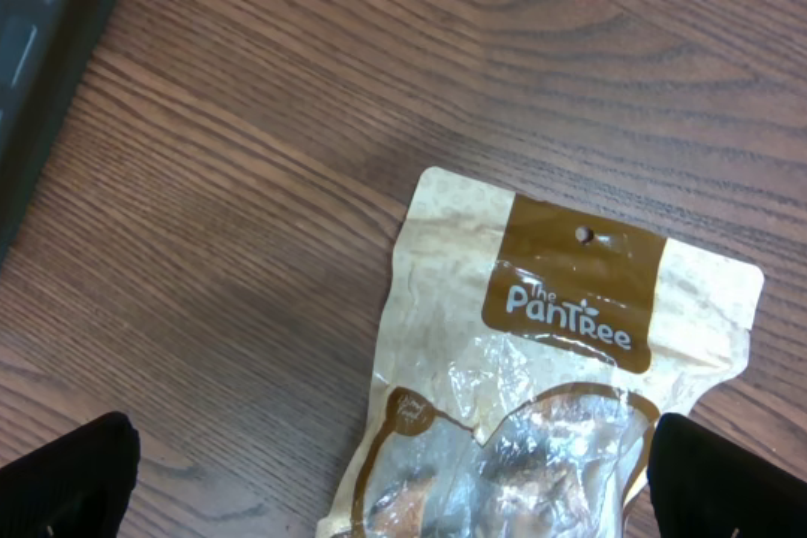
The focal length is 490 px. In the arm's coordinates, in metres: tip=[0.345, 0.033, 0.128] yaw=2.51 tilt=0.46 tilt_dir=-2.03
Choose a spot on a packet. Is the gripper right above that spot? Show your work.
Packet: at (568, 322)
Going straight down, the gripper lands at: (405, 346)
Offset right in the image ~ 0.067 m
Offset up in the image ~ 0.013 m
Image right, in the arm's axes = (cos(yaw), sin(yaw)) = (cos(2.51), sin(2.51)) = (-0.807, 0.590)
Image up, in the arm's axes = (-sin(yaw), cos(yaw)) = (-0.590, -0.807)
Move = offset right * image right + offset up * image up = 0.067 * (-0.807, 0.590) + 0.013 * (-0.590, -0.807) = (-0.062, 0.029) m
Target = tip + move = (0.345, 0.033) + (-0.062, 0.029) = (0.283, 0.062) m
Length of the move = sqrt((-0.062)**2 + 0.029**2) = 0.068 m
Lined up (within 0.02 m)? 0.068 >= 0.02, so no
